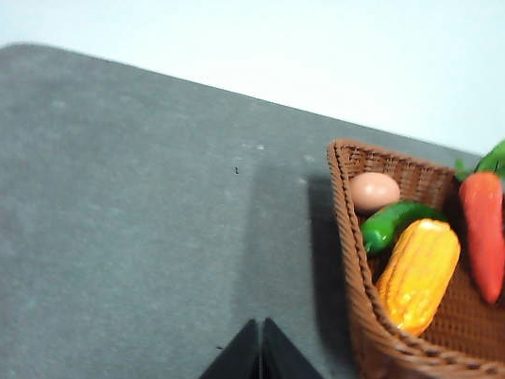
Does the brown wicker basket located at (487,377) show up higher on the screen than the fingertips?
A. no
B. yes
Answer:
A.
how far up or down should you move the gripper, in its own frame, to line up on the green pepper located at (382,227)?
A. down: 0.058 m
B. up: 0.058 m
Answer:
A.
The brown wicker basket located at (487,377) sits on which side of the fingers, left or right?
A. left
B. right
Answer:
B.
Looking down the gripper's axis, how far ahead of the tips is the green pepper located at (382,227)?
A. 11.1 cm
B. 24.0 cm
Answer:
B.
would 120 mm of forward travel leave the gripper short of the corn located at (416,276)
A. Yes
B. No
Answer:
A.
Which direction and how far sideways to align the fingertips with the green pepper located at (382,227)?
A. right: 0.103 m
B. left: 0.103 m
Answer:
A.
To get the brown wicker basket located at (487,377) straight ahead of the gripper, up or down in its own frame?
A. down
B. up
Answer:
A.
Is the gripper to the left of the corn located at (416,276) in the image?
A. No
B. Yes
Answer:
B.
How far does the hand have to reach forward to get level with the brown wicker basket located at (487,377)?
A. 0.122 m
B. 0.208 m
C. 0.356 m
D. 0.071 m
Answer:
D.
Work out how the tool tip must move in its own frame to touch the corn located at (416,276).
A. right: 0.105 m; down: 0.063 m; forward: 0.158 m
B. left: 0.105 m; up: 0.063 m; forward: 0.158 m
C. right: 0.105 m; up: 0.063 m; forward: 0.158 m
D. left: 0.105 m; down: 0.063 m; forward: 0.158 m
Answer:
A.
